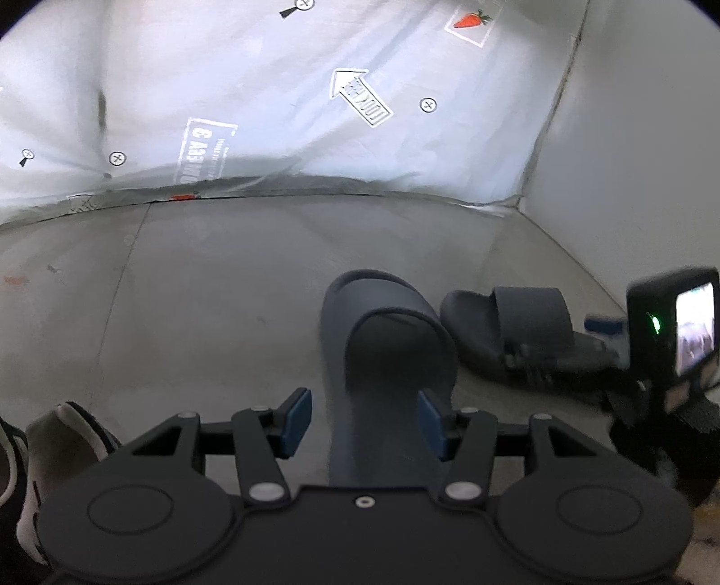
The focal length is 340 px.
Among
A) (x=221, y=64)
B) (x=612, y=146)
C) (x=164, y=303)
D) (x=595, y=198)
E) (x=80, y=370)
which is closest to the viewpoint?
(x=80, y=370)

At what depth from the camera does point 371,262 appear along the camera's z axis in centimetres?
44.1

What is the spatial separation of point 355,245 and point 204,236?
21.2 centimetres

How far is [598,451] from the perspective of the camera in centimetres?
6.5

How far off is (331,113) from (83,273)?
0.445 meters

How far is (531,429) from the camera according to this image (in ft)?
0.270

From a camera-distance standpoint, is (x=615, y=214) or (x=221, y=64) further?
(x=615, y=214)

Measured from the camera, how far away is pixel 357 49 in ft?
1.322

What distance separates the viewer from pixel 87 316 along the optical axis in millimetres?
273

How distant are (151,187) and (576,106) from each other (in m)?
0.850

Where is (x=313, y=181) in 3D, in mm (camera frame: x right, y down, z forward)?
(-93, -235, 558)

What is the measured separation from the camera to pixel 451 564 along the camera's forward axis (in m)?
0.042

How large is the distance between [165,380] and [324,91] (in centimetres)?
46.7

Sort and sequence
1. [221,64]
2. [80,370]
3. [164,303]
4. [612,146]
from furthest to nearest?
[612,146] > [221,64] > [164,303] > [80,370]

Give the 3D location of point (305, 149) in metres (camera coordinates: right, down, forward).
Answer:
(-0.102, -0.278, 0.515)

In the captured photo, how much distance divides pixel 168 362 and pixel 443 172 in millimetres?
587

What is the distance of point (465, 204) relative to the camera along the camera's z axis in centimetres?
67.1

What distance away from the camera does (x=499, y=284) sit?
0.471m

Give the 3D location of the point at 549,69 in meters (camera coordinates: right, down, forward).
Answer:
(0.382, -0.508, 0.479)

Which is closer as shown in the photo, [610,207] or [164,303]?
[164,303]

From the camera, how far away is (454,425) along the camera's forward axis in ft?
0.329

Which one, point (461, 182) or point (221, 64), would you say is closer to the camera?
point (221, 64)

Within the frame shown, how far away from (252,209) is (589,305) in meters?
0.589
